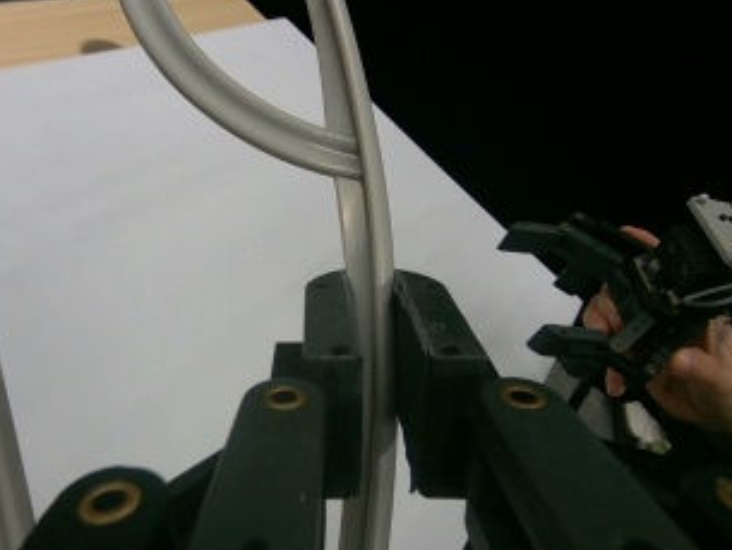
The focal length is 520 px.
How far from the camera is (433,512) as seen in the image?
374 millimetres

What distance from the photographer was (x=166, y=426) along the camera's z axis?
310mm

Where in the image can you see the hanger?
(366, 248)

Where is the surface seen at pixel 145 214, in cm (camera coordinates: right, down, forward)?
(-16.8, -4.6, 38.5)

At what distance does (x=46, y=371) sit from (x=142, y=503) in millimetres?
288

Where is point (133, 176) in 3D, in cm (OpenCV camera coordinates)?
(-18.3, -7.8, 39.8)

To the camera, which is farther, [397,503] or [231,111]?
[397,503]

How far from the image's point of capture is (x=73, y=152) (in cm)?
38.0

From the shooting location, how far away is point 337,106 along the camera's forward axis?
3.83 inches

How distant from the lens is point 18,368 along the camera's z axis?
0.282 meters

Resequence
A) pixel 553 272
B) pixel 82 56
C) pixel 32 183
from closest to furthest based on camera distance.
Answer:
pixel 32 183 → pixel 82 56 → pixel 553 272

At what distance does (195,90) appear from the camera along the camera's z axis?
0.090m

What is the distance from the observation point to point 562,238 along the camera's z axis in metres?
0.379

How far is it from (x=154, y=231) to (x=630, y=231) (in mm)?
353

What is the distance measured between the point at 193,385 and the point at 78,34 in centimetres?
36.6

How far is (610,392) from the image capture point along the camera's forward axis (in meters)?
0.358

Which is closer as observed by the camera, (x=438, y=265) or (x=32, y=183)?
(x=32, y=183)

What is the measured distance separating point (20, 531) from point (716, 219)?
0.376m
